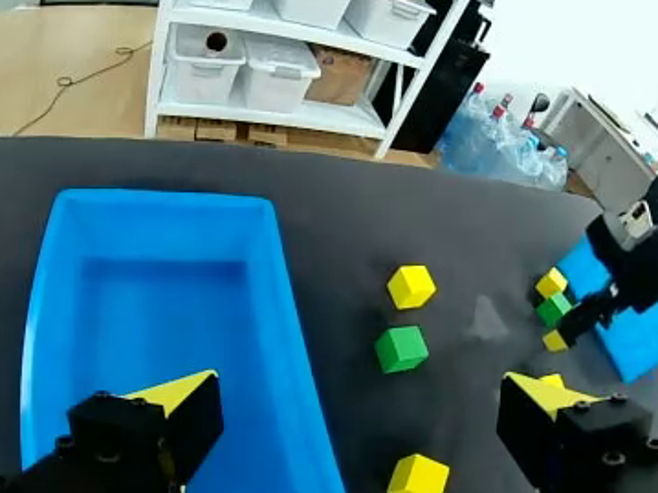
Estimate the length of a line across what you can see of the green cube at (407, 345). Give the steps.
True size ≈ 4.1 cm
Edge pixels: (377, 356), (424, 340)
Size in the image = √((424 − 377)² + (356 − 340)²) = 50 px
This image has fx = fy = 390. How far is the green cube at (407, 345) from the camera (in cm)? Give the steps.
Distance from the camera = focal length × true size / size in the image = 390 × 4.1 / 50 = 32.0 cm
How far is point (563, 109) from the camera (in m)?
2.52
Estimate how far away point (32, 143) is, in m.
0.30
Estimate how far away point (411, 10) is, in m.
1.36
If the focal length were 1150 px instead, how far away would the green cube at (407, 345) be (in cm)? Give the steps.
Distance from the camera = focal length × true size / size in the image = 1150 × 4.1 / 50 = 94.3 cm
